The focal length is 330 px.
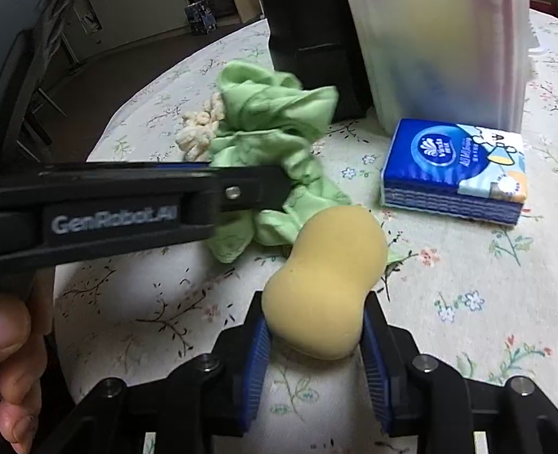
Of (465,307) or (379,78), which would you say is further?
(379,78)

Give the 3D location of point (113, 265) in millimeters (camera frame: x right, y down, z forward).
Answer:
(-114, 27, 207)

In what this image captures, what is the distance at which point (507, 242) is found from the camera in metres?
0.134

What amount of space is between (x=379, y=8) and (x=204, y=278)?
0.571 ft

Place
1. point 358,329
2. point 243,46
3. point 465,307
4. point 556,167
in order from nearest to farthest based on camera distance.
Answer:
1. point 358,329
2. point 465,307
3. point 556,167
4. point 243,46

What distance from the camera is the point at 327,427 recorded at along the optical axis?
4.39 inches

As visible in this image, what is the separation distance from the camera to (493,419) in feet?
0.188

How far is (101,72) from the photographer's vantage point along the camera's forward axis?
2805 millimetres

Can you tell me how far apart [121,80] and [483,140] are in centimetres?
274.1

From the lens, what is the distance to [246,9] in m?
2.117

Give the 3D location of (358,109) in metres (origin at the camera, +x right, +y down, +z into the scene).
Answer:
(0.056, -0.084, 0.224)

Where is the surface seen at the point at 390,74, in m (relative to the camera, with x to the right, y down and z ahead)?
(0.063, -0.088, 0.169)

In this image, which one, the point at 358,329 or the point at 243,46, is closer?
the point at 358,329

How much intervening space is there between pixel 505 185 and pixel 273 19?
18.4cm

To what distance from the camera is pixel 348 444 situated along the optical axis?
0.343ft

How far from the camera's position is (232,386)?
0.244ft

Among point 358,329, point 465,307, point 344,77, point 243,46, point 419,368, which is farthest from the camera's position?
point 243,46

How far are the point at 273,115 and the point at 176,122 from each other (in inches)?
8.09

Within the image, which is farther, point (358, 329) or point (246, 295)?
point (246, 295)

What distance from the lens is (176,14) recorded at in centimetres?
241.1

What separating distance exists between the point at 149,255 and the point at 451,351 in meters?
0.180

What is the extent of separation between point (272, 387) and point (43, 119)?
3552 millimetres

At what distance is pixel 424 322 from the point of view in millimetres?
127
